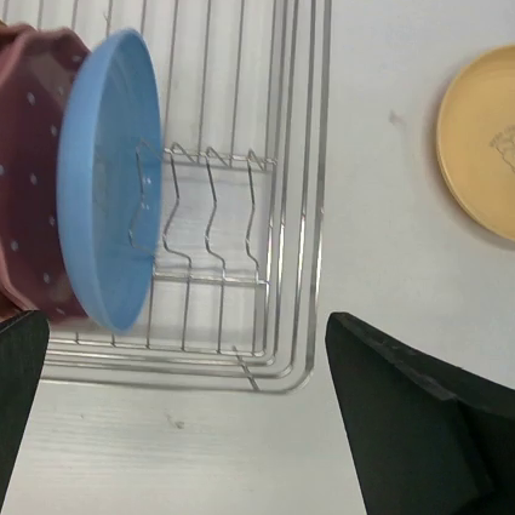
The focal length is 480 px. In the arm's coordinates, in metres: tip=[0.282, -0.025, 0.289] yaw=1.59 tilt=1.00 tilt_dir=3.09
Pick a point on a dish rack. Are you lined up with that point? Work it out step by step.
Dish rack: at (236, 36)
Where the gripper would land, going straight down: (162, 319)
Offset right in the image ≈ 0.065 m
Offset up in the image ≈ 0.270 m
Image right, in the arm's axes = (cos(yaw), sin(yaw)) = (cos(1.59), sin(1.59)) = (-0.019, 1.000)
Image up, in the arm's axes = (-sin(yaw), cos(yaw)) = (-1.000, -0.019)
Move = offset right × image right + offset up × image up = 0.065 × (-0.019, 1.000) + 0.270 × (-1.000, -0.019) = (-0.271, 0.060) m
Target = tip + move = (0.282, -0.025) + (-0.271, 0.060) = (0.011, 0.035) m
Distance to move = √((-0.271)² + 0.060²) = 0.278 m
Lined up (within 0.02 m)? 0.278 ≥ 0.02, so no
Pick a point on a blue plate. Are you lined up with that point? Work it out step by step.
Blue plate: at (126, 178)
Where the gripper would land, going straight down: (162, 319)
Offset right in the image ≈ -0.030 m
Offset up in the image ≈ 0.100 m
Image right, in the arm's axes = (cos(yaw), sin(yaw)) = (cos(1.59), sin(1.59)) = (-0.019, 1.000)
Image up, in the arm's axes = (-sin(yaw), cos(yaw)) = (-1.000, -0.019)
Move = offset right × image right + offset up × image up = -0.030 × (-0.019, 1.000) + 0.100 × (-1.000, -0.019) = (-0.099, -0.032) m
Target = tip + move = (0.282, -0.025) + (-0.099, -0.032) = (0.183, -0.057) m
Distance to move = √((-0.099)² + (-0.032)²) = 0.104 m
Lined up (within 0.02 m)? 0.104 ≥ 0.02, so no
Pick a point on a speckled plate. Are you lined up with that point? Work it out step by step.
Speckled plate: at (18, 103)
Where the gripper would land, going straight down: (162, 319)
Offset right in the image ≈ -0.090 m
Offset up in the image ≈ 0.123 m
Image right, in the arm's axes = (cos(yaw), sin(yaw)) = (cos(1.59), sin(1.59)) = (-0.019, 1.000)
Image up, in the arm's axes = (-sin(yaw), cos(yaw)) = (-1.000, -0.019)
Move = offset right × image right + offset up × image up = -0.090 × (-0.019, 1.000) + 0.123 × (-1.000, -0.019) = (-0.121, -0.092) m
Target = tip + move = (0.282, -0.025) + (-0.121, -0.092) = (0.161, -0.117) m
Distance to move = √((-0.121)² + (-0.092)²) = 0.152 m
Lined up (within 0.02 m)? 0.152 ≥ 0.02, so no
